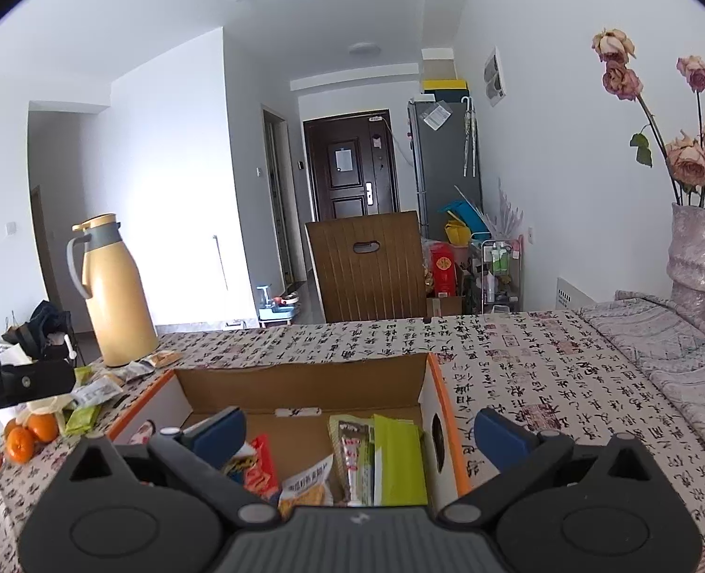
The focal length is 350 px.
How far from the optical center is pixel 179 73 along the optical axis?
2.408m

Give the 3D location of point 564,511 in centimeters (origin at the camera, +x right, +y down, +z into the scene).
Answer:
(3.9, 3.9, 4.5)

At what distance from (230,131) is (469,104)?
6.620 feet

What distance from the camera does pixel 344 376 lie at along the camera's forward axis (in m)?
0.385

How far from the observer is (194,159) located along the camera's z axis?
260.7 cm

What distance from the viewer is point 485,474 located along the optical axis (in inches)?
10.56

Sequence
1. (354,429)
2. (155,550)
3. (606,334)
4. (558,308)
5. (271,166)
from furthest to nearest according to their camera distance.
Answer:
(271,166), (558,308), (606,334), (354,429), (155,550)

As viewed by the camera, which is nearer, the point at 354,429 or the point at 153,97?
the point at 354,429

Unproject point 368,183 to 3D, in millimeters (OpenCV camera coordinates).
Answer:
(214, -1416, 4658)

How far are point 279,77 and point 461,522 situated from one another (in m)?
4.633

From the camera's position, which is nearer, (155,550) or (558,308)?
(155,550)

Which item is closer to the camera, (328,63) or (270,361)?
(270,361)

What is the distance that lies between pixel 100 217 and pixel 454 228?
2416 millimetres

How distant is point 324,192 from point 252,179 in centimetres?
183.5

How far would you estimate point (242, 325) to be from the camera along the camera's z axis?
2.900m

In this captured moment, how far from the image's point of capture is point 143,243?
286.6cm

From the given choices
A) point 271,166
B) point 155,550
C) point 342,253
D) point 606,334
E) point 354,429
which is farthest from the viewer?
point 271,166

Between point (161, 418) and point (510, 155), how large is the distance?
2183 millimetres

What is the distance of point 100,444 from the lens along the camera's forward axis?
0.211 ft

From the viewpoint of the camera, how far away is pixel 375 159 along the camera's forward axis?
4562 mm

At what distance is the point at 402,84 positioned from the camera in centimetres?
416.3

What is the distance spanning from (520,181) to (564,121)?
0.698 m

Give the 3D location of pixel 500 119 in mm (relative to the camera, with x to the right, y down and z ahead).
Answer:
(946, -1126, 1972)
